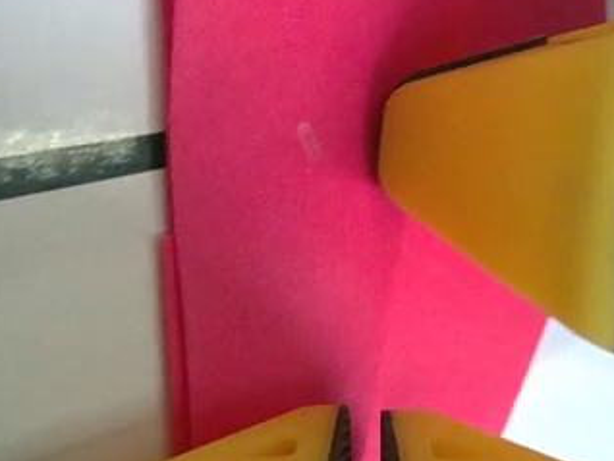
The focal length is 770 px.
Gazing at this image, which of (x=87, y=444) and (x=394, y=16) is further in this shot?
(x=394, y=16)

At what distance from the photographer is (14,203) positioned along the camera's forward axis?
0.076 m

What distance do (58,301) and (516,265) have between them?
49 millimetres

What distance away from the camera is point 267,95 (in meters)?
0.092

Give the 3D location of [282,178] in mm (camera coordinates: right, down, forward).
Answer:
(-3, -7, 95)

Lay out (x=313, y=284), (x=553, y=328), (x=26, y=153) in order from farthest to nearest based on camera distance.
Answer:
1. (x=553, y=328)
2. (x=313, y=284)
3. (x=26, y=153)

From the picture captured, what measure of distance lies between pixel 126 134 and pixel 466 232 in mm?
41

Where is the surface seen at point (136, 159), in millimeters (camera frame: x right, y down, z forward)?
(-18, -8, 83)

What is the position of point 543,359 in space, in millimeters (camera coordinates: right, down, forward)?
(43, 24, 139)

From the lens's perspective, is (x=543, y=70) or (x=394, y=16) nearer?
(x=543, y=70)

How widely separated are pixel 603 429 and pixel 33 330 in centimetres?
12.1

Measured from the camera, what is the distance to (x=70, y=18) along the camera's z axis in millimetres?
77

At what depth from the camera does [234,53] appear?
89mm

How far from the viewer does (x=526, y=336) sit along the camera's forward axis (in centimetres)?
13.2

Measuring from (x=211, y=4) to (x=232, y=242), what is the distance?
1.09 inches

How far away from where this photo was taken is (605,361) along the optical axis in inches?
6.05

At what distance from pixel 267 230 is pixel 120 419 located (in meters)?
0.027

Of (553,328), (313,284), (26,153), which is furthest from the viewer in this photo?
(553,328)

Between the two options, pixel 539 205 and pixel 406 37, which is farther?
pixel 406 37

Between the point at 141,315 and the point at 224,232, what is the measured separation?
0.013 meters

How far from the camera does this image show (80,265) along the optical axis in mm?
81

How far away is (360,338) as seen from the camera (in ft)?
0.349

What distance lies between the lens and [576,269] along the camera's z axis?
3.14 inches
